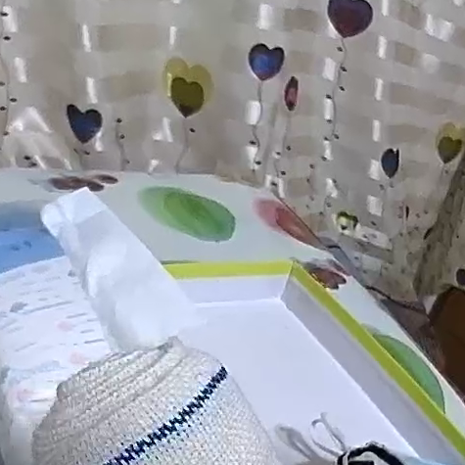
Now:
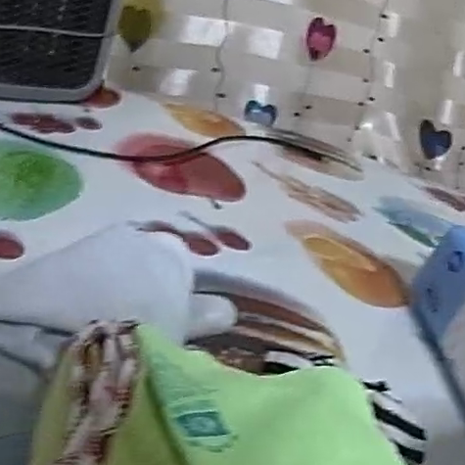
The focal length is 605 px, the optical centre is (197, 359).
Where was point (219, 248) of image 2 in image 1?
out of view
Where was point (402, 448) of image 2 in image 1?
out of view
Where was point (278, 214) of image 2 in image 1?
out of view
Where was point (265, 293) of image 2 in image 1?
out of view
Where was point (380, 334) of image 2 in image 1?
out of view
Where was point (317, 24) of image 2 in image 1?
out of view
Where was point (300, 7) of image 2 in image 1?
out of view
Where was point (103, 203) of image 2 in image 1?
out of view
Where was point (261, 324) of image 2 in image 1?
out of view
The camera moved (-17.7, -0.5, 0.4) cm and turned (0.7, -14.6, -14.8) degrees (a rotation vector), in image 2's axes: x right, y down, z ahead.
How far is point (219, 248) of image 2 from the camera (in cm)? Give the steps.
Match in image 1: out of view, so can't triangulate
Estimated depth ≈ 34.8 cm
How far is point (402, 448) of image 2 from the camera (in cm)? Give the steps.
Match in image 1: out of view, so can't triangulate
Estimated depth ≈ 23.8 cm
